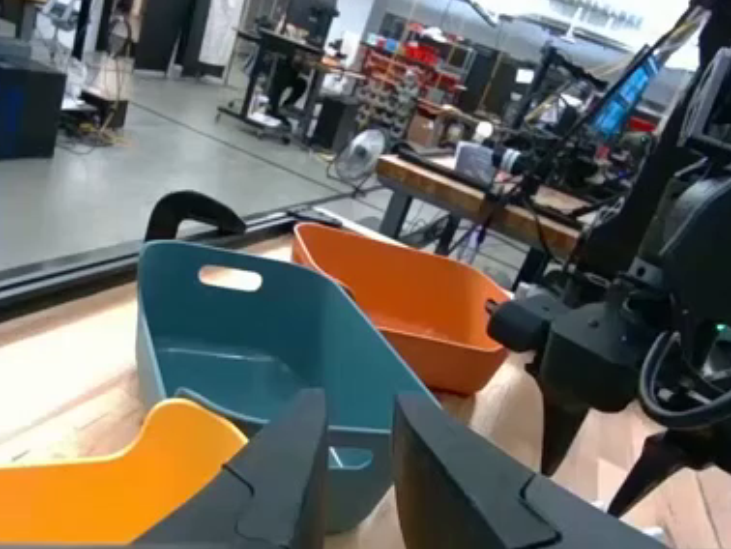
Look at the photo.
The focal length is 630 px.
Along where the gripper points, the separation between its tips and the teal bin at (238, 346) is 34.6 centimeters.
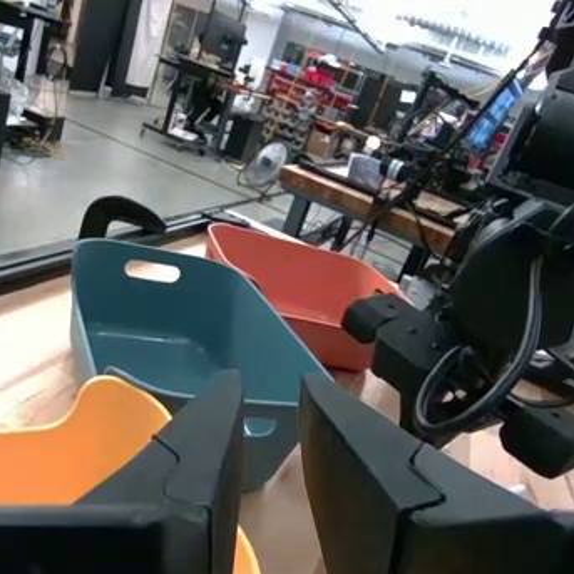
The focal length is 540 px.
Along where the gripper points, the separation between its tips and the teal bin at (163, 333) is 34.6 centimeters.
